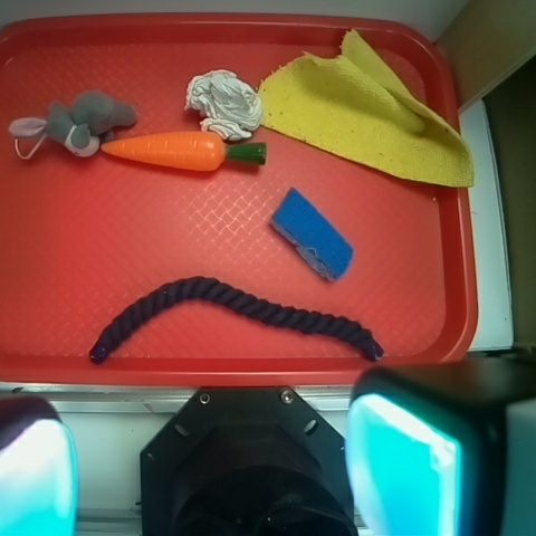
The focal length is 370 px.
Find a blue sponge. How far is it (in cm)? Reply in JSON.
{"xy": [313, 233], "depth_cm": 27.7}
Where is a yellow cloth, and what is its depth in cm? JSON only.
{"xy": [367, 112], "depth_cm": 30.5}
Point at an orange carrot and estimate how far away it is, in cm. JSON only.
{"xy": [168, 150], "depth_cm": 28.1}
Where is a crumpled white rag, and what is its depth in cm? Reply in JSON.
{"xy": [225, 103], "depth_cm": 27.1}
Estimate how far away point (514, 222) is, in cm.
30.5
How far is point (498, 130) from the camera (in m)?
0.313
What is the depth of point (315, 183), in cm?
30.3
